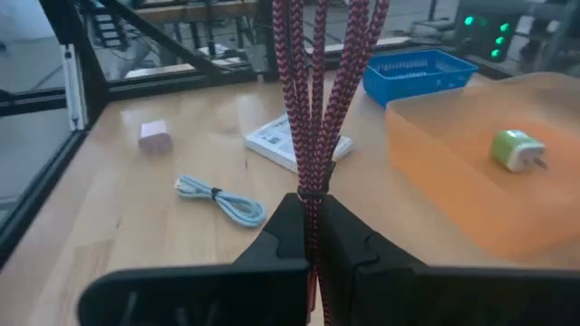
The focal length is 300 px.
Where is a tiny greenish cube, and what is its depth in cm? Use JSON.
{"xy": [518, 149], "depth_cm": 30.8}
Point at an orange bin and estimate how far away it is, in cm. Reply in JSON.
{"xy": [514, 209], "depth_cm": 20.5}
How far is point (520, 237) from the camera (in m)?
0.22
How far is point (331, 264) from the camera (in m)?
0.08
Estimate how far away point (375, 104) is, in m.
0.48
